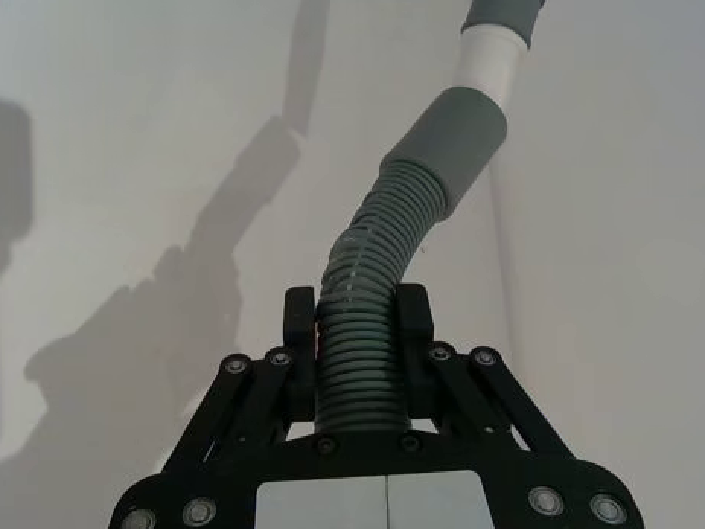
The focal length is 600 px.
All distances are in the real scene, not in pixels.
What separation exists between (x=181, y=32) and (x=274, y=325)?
13.8cm

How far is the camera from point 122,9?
0.240 m

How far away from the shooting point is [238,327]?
10.23 inches

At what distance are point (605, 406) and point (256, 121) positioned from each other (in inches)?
15.60

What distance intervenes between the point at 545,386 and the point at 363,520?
419 mm

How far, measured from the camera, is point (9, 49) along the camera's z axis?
202 millimetres

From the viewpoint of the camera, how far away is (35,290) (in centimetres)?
19.8

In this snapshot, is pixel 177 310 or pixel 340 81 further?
pixel 340 81

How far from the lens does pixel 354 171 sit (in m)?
0.333

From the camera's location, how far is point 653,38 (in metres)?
0.509

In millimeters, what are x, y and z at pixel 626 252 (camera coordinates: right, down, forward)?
(234, -11, 516)

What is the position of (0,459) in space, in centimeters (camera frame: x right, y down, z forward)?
(-10.9, 6.1, 18.4)

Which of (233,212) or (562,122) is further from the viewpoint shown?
(562,122)

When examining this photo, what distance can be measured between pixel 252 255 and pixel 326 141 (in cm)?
8.5

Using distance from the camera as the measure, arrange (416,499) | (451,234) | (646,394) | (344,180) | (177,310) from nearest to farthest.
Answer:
1. (416,499)
2. (177,310)
3. (344,180)
4. (451,234)
5. (646,394)

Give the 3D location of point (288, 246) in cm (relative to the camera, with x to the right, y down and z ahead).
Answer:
(-3.1, -0.9, 28.9)

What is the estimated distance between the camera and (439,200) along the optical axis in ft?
0.583

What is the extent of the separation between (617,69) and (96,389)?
0.505 meters

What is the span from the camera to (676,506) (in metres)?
0.473

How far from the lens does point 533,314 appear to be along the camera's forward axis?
48.9 cm

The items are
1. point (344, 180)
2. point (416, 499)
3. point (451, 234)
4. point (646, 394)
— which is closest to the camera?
point (416, 499)

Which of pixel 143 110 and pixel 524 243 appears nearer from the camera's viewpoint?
pixel 143 110

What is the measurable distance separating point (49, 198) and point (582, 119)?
1.567ft
